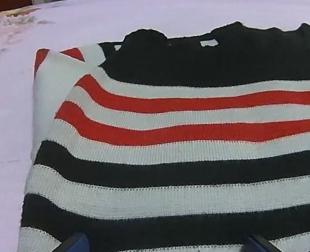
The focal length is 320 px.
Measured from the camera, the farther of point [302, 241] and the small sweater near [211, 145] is the small sweater near [211, 145].
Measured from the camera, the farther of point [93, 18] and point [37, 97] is point [93, 18].
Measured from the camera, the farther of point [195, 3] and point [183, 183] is point [195, 3].
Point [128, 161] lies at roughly 0.191 meters from the camera.
